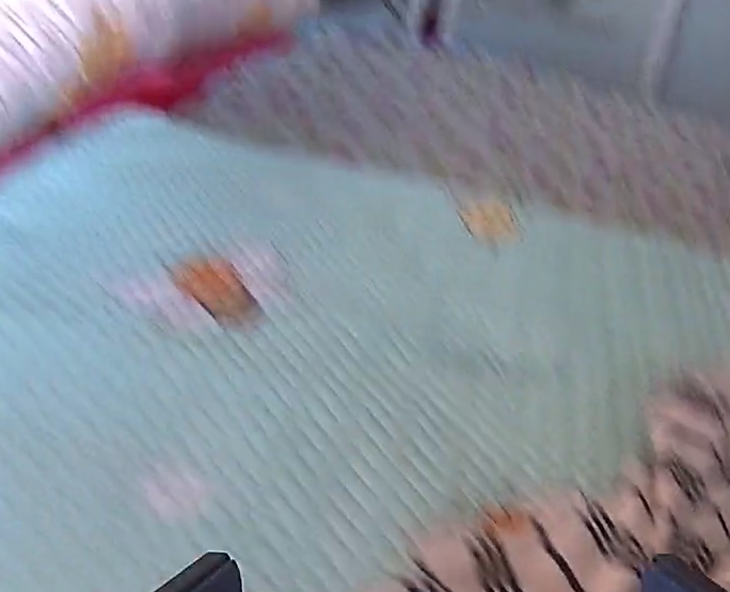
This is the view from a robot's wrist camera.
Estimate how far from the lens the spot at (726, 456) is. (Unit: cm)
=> 55.5 centimetres
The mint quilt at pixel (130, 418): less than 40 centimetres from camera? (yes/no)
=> no
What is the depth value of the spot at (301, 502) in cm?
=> 52.4 centimetres
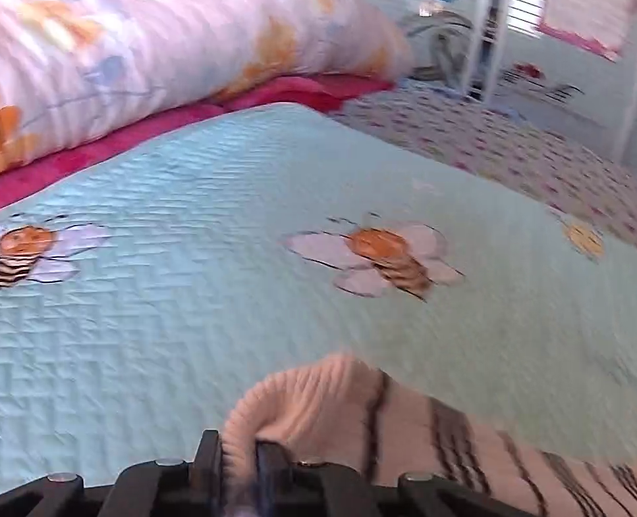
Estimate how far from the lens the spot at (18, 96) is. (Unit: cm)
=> 34.9 centimetres
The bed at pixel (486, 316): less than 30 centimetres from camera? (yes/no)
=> no
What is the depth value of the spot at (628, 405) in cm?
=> 33.9 centimetres
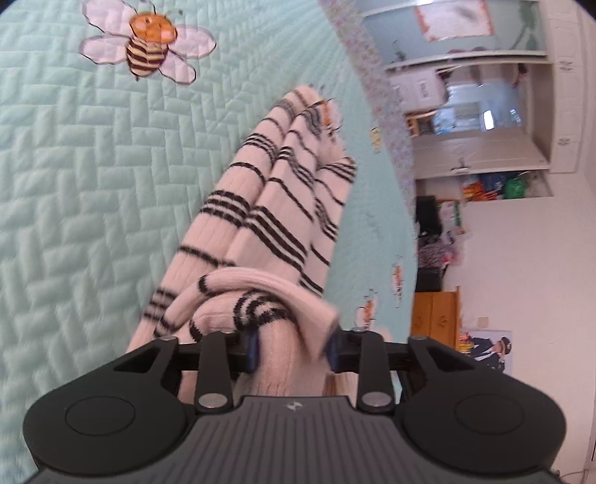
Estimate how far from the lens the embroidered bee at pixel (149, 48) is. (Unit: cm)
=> 16.9 centimetres
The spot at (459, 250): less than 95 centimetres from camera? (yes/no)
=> no
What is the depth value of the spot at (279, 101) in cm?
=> 33.5 centimetres
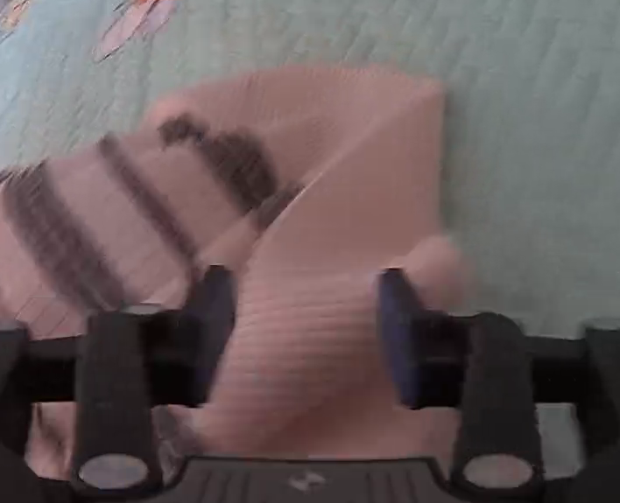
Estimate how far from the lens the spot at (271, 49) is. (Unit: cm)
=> 37.8 centimetres
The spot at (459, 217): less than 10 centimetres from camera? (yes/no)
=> no
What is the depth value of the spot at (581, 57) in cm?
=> 23.7 centimetres
